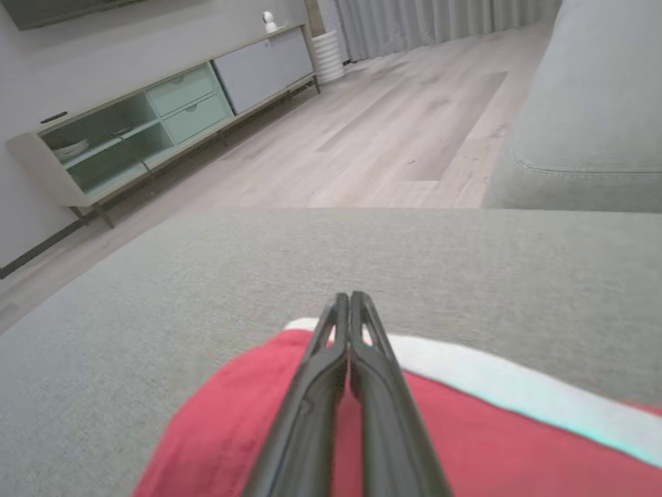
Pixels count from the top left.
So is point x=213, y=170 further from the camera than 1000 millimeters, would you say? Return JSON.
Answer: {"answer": true}
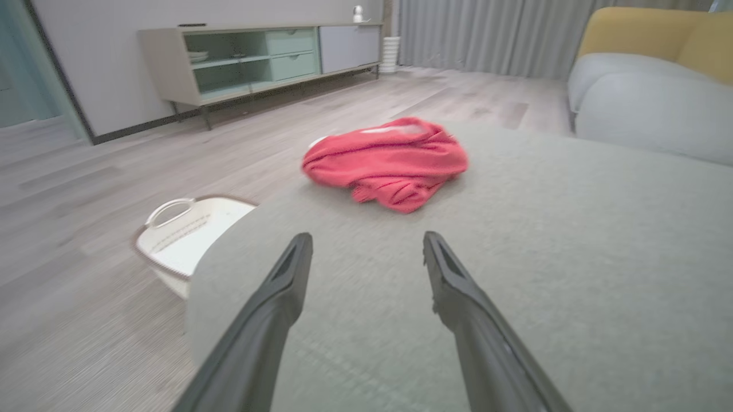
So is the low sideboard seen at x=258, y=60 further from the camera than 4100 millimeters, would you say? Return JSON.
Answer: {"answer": false}
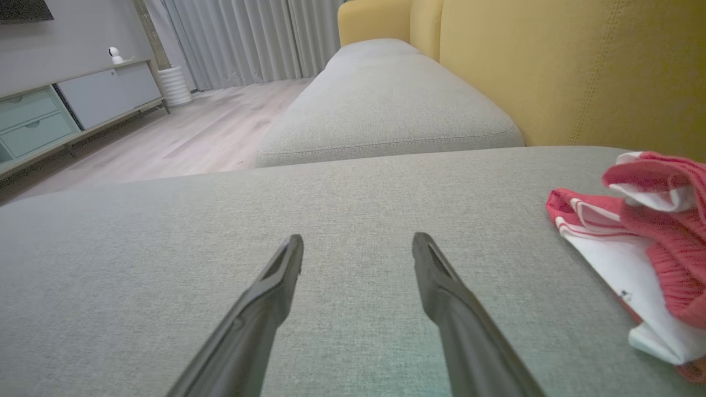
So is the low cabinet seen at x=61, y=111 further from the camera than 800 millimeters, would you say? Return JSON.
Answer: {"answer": true}
